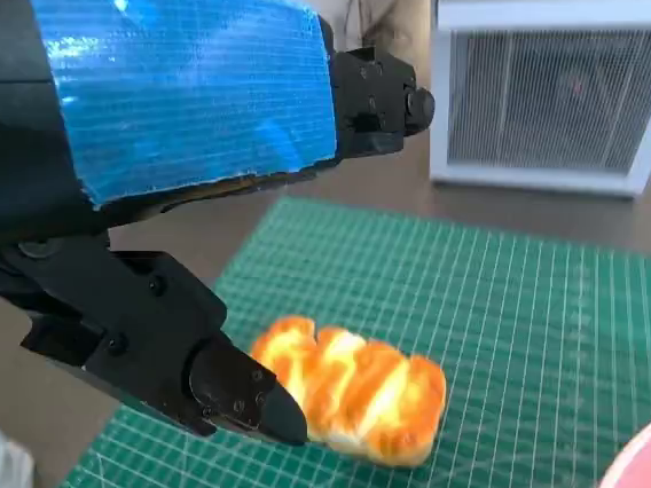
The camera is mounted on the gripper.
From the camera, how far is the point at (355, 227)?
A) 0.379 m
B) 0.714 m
A) 0.379 m

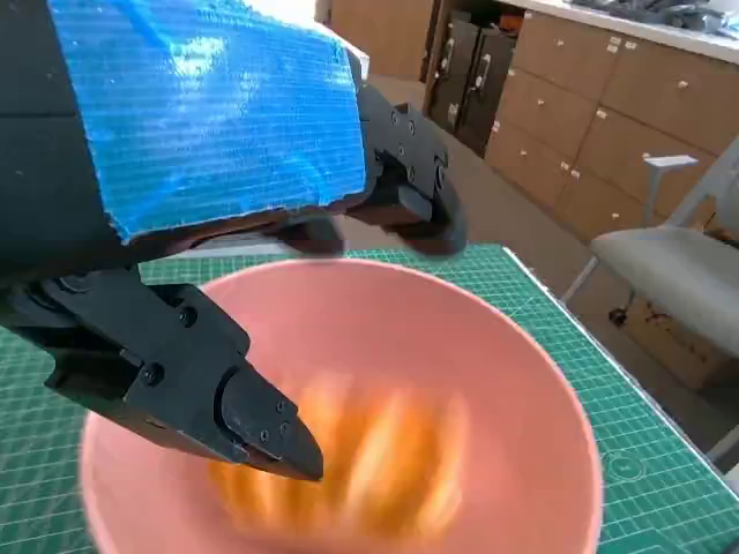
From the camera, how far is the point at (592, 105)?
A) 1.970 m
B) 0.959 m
A) 1.970 m

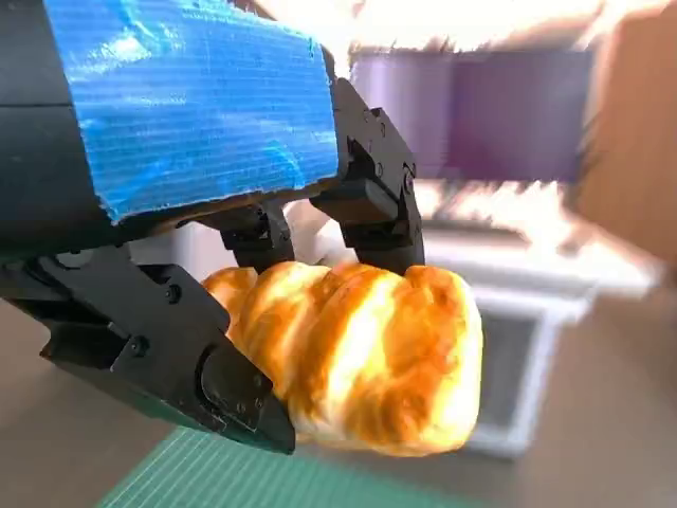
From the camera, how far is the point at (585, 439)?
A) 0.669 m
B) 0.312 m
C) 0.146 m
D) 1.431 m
D) 1.431 m

